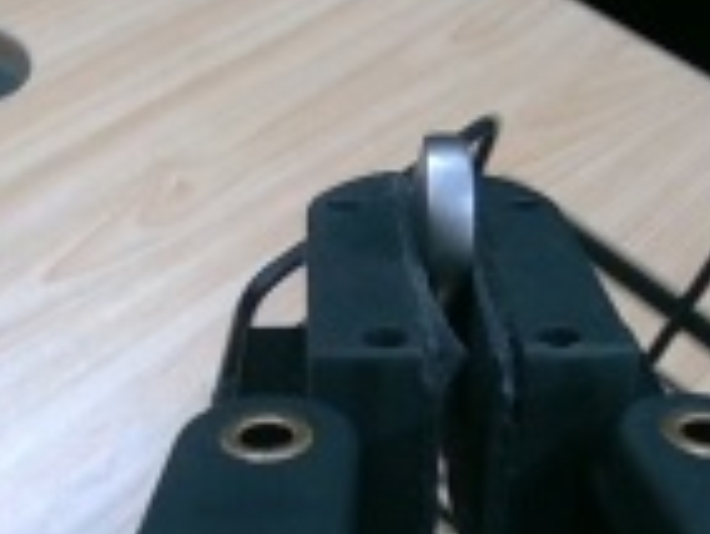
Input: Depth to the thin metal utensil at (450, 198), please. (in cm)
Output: 10.4 centimeters
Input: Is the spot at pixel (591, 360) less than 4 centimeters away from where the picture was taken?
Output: no
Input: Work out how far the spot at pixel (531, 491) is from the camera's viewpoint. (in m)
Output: 0.087 meters
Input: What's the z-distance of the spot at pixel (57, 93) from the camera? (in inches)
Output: 15.6 inches
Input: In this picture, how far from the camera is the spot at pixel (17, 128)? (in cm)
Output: 38.0 centimeters
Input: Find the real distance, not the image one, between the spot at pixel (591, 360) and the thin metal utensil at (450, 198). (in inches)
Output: 1.0 inches
